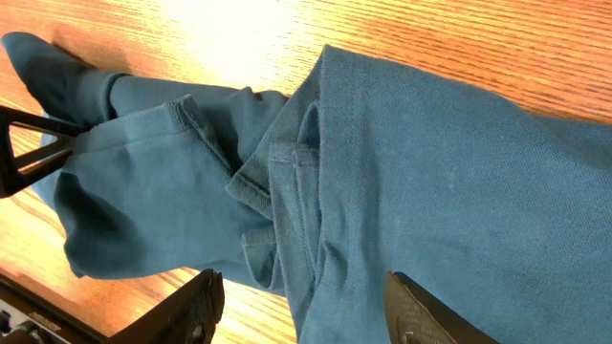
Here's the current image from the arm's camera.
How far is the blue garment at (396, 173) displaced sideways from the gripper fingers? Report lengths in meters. It's 0.051 m to the right.
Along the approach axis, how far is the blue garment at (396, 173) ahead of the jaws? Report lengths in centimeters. 8.4 cm more.
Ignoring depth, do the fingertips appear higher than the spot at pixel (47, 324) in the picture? Yes.
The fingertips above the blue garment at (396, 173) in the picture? No.
